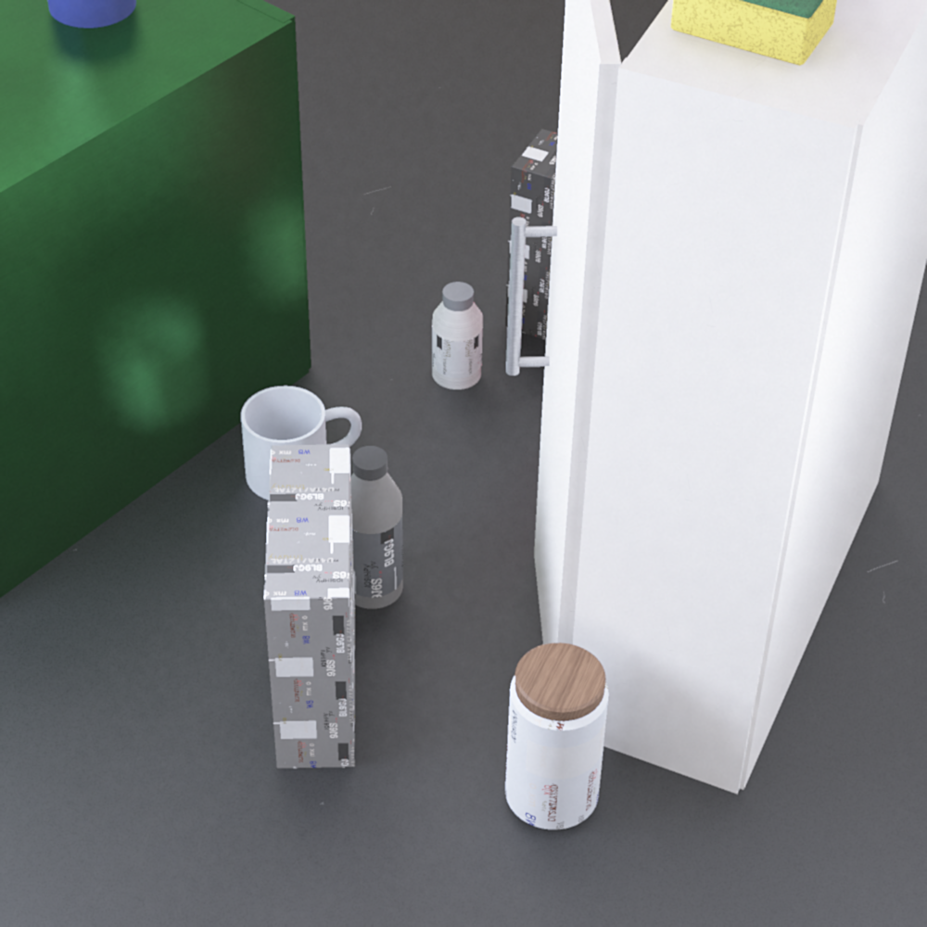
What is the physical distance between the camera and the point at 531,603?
1.850 metres

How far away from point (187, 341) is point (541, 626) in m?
0.417

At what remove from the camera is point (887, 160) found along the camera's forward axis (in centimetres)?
138.6

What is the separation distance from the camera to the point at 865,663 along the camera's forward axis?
71.08 inches

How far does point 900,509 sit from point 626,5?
3.011 feet

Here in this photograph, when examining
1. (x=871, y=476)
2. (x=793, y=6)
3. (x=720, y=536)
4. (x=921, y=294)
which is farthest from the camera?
(x=921, y=294)

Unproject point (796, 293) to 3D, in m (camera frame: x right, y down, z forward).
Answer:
(0.218, -0.111, 1.342)

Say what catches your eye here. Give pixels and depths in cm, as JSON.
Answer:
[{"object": "box", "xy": [311, 605], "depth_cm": 157.4}, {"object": "mug", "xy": [285, 424], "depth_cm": 197.0}]

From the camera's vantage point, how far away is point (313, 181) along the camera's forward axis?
7.569 ft

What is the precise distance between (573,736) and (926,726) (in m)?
0.356

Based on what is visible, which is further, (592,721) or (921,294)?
(921,294)

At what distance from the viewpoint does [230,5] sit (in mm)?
1808

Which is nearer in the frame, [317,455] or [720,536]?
[720,536]

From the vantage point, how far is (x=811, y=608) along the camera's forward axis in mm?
1768

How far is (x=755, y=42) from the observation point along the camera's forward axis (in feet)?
4.250

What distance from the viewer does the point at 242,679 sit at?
5.843 ft

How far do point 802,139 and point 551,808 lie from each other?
62.5cm

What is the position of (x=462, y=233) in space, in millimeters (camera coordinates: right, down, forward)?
(-2, -252, 2243)
